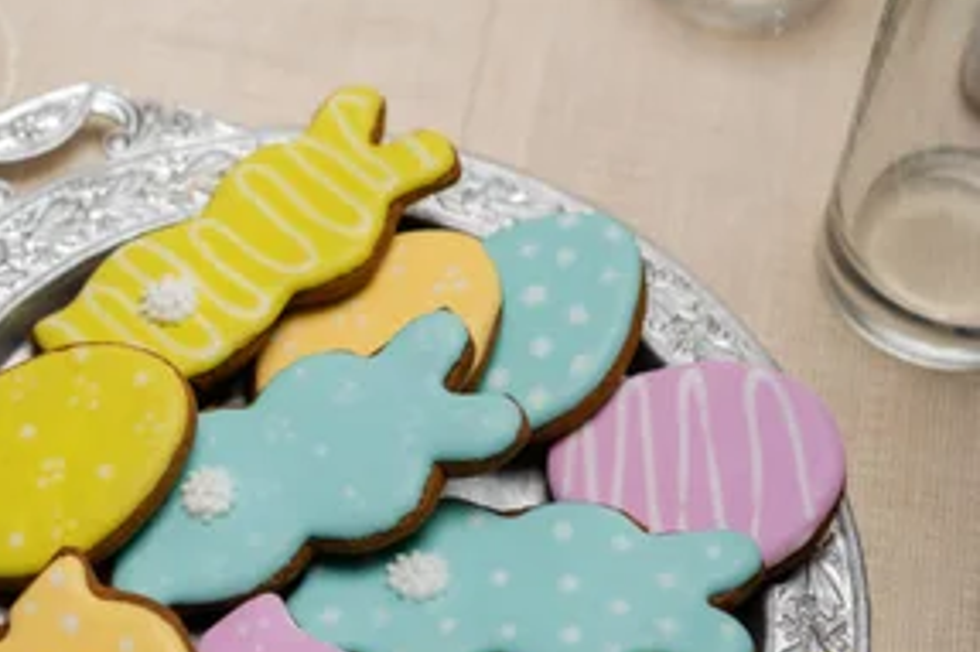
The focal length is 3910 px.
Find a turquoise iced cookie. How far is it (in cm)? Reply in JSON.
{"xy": [541, 602], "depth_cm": 76.3}
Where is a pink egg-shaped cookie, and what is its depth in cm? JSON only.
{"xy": [711, 455], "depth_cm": 79.5}
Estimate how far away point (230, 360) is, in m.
0.80
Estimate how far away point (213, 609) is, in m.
0.77
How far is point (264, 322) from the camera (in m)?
0.80
